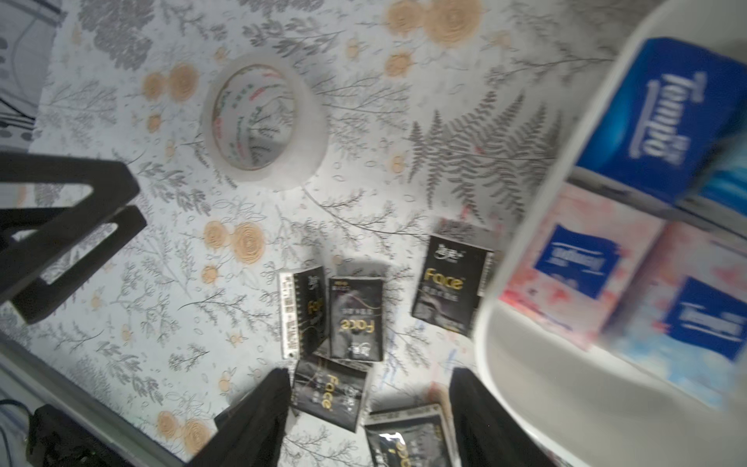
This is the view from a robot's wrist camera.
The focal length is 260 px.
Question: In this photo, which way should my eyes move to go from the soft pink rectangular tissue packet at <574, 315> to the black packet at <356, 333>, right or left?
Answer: Left.

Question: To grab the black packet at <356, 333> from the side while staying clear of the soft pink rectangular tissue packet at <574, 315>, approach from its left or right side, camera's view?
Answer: Left.

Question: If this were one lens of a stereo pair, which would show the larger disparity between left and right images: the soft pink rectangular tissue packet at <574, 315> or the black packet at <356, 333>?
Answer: The soft pink rectangular tissue packet.

